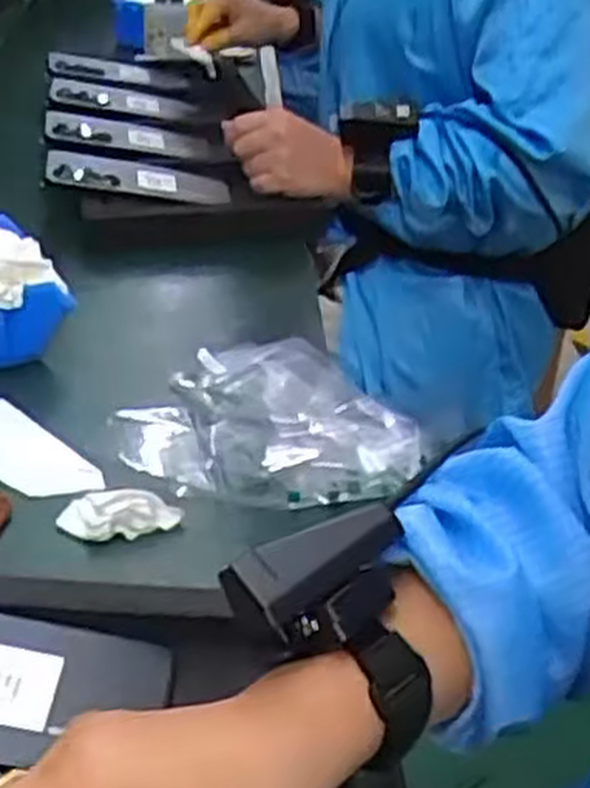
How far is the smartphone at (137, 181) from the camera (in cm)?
93.9
